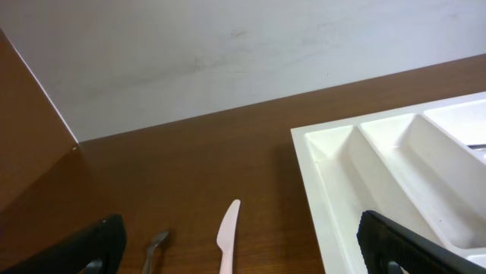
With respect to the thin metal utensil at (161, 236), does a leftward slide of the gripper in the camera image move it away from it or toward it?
toward it

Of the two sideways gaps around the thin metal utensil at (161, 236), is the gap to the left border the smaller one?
yes

